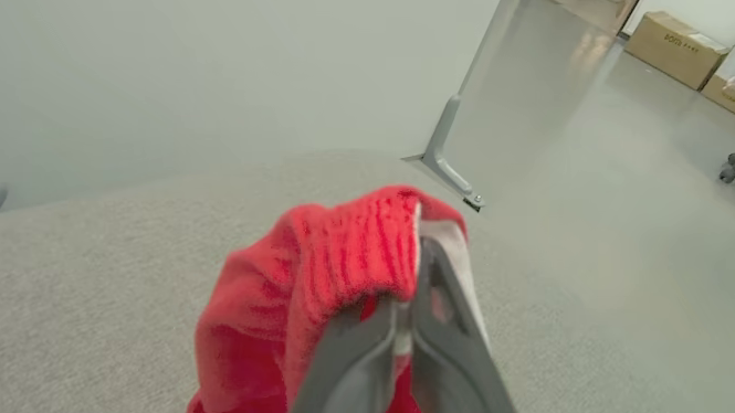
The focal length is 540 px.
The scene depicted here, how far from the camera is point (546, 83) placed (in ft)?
7.98

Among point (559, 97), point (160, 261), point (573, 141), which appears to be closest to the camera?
point (160, 261)

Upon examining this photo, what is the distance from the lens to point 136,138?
78.0cm

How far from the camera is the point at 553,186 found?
165.6 centimetres

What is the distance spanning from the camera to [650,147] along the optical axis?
84.80 inches

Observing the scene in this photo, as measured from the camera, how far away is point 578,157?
1882mm

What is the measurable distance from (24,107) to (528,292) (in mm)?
613

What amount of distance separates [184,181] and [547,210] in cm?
124.9

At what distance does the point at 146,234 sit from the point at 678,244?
5.276ft

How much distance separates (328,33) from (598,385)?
0.69 metres

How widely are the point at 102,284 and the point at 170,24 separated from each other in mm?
461

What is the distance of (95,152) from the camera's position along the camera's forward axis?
74.7 cm

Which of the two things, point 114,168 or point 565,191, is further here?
point 565,191

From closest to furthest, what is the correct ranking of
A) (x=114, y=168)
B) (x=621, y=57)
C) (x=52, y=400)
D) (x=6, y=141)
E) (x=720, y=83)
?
(x=52, y=400), (x=6, y=141), (x=114, y=168), (x=720, y=83), (x=621, y=57)

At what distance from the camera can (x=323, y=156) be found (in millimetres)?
606

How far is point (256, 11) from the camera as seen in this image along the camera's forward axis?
2.576ft

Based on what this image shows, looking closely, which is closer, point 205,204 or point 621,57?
point 205,204

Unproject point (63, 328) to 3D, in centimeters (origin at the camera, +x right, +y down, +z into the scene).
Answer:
(-17.9, 7.2, 31.8)

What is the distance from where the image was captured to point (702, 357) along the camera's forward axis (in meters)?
1.16

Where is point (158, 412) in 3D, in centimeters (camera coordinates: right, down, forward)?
(-11.4, 11.3, 29.3)

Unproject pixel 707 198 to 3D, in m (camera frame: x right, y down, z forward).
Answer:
(1.250, -0.032, 1.912)

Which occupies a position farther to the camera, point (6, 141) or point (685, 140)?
point (685, 140)

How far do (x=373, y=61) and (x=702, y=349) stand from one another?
983 mm
